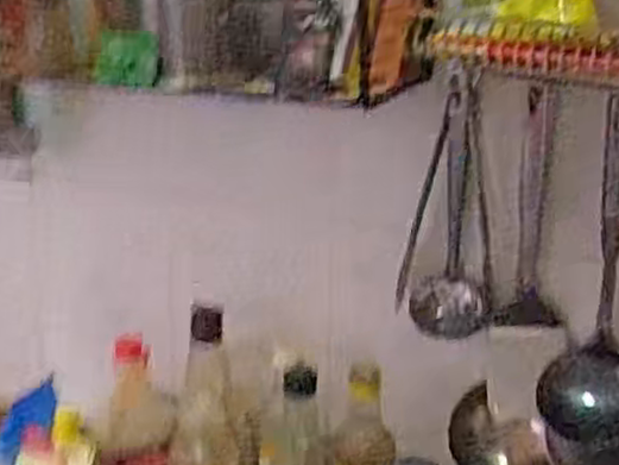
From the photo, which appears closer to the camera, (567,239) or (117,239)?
(567,239)

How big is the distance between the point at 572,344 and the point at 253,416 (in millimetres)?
349

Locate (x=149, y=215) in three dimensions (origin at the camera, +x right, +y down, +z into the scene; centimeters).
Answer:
(-20.7, -2.2, 119.5)

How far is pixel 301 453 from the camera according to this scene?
36.95 inches

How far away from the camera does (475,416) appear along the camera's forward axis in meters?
0.916

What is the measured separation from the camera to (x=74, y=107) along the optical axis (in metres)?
1.182

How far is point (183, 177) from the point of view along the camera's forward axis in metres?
1.145

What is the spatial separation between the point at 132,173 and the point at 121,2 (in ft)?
1.180

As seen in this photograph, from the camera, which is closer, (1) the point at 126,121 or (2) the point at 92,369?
(1) the point at 126,121

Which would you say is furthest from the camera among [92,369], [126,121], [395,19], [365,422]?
[92,369]

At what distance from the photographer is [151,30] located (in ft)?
2.782

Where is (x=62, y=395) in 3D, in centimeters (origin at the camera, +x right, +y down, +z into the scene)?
(-33.8, 22.3, 127.5)

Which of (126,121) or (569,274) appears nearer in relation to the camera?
(569,274)

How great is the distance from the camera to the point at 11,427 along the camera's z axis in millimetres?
1033

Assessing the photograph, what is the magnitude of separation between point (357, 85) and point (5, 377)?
776 mm

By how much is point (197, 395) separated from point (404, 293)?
24.4 centimetres

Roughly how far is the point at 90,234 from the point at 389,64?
1.867ft

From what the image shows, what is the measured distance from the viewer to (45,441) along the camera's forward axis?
101.9 centimetres

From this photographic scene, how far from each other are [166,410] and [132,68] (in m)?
0.393

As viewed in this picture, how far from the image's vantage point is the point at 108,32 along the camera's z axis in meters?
0.881

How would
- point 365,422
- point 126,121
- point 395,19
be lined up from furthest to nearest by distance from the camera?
point 126,121 > point 365,422 > point 395,19

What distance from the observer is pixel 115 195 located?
3.964ft

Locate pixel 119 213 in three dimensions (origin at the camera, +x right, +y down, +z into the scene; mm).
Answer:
(-249, -25, 1212)
